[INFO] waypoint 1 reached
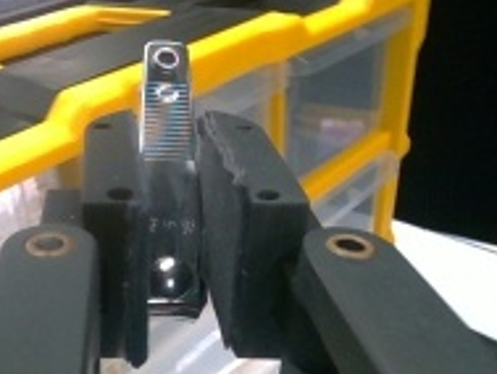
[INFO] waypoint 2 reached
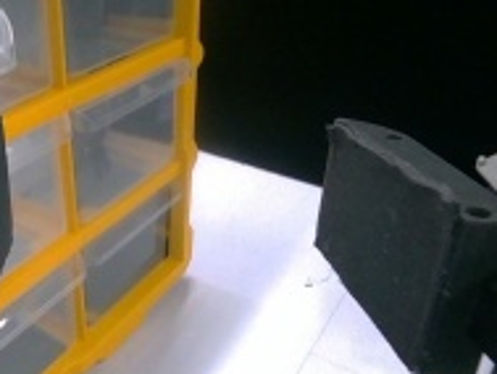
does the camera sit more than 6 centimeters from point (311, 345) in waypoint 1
Yes.
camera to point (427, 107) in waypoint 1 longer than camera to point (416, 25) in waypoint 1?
Yes.
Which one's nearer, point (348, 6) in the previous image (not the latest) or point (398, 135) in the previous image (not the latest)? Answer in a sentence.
Checking point (348, 6) in the previous image (not the latest) against point (398, 135) in the previous image (not the latest), the one with less depth is point (348, 6) in the previous image (not the latest).
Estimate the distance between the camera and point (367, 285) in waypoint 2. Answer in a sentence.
The camera depth at point (367, 285) in waypoint 2 is 10.9 centimeters.
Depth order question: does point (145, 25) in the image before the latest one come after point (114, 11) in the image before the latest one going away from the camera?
No.
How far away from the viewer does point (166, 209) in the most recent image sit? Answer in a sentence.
From the lens, point (166, 209) in the most recent image is about 46.2 centimeters away.
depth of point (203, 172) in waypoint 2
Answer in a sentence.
In camera coordinates, point (203, 172) in waypoint 2 has a depth of 68.4 centimeters.
